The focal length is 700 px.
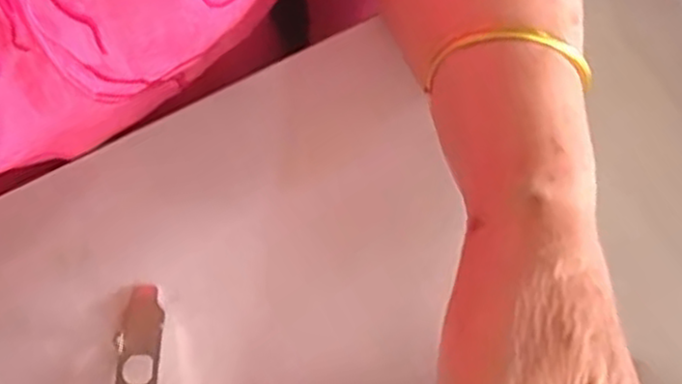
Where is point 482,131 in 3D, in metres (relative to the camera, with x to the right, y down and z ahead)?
(0.054, -0.024, 0.261)

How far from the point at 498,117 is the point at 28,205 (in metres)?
0.225

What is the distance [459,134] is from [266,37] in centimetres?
15.0

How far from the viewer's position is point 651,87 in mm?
345

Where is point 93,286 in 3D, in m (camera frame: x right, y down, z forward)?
(-0.113, 0.042, 0.337)

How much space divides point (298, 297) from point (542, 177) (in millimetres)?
139

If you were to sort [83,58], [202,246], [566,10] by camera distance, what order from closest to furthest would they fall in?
1. [83,58]
2. [566,10]
3. [202,246]

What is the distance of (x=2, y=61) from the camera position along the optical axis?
23.2 centimetres

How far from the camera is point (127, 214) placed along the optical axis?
0.341m

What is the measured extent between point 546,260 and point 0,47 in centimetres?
18.5

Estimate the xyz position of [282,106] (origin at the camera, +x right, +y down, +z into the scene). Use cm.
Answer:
(-2.7, -4.2, 33.4)

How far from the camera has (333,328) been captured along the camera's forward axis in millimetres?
323

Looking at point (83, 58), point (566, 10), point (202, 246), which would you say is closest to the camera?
point (83, 58)

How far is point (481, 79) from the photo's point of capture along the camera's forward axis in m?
0.264

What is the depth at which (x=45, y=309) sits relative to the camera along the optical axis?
1.105 ft

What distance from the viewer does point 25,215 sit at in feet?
1.120

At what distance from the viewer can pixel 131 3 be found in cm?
23.3

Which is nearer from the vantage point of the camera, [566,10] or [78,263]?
[566,10]

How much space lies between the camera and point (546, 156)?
0.776 ft

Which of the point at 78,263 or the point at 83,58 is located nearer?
the point at 83,58

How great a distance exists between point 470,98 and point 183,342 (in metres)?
0.171

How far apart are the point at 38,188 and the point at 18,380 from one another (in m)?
0.086
